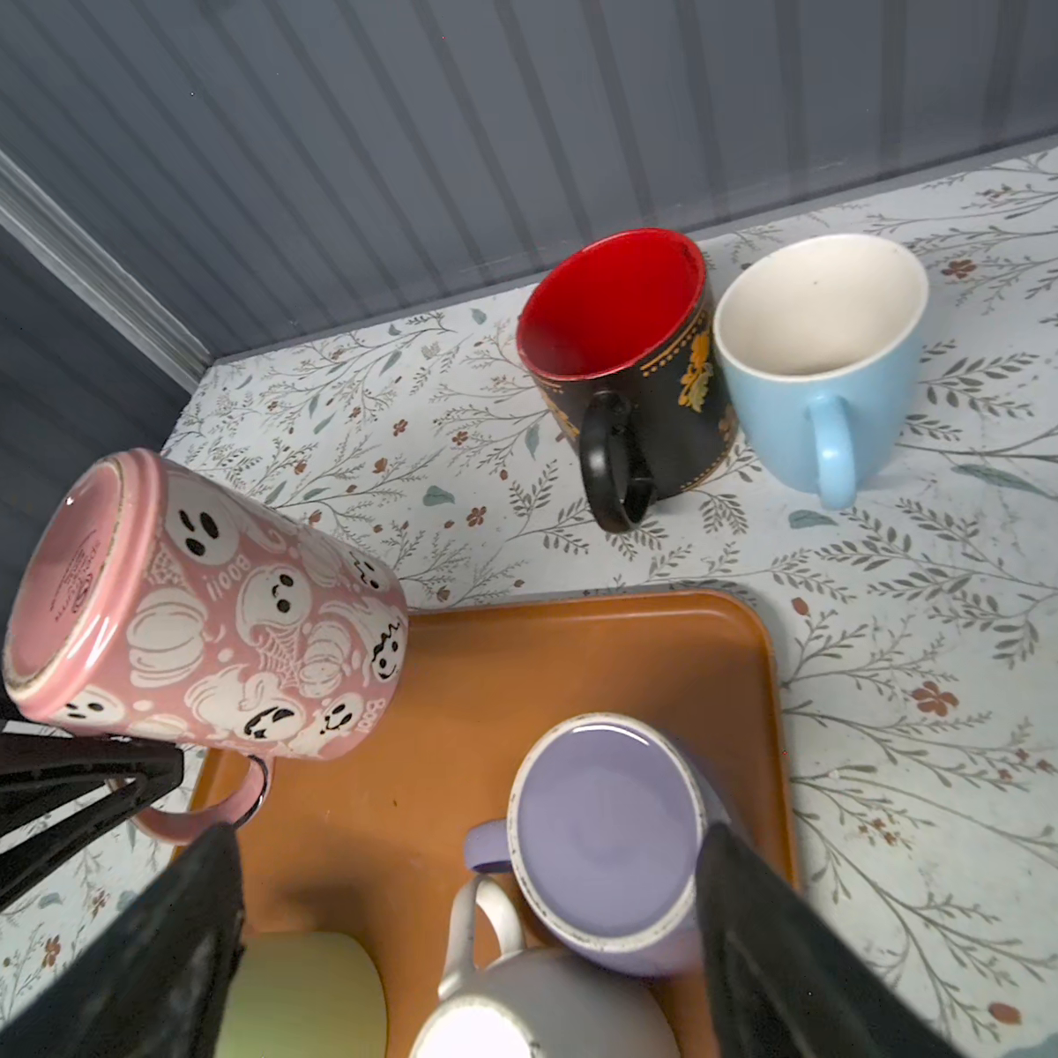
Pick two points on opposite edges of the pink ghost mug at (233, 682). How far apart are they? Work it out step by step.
Real size: about 12.9 cm
Opposite edges: (23, 577), (357, 744)
Size in pixels = sqrt((357 - 23)^2 + (744 - 577)^2) = 373 px
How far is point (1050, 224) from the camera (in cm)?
33.8
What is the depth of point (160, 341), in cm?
82.4
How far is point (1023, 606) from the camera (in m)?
0.258
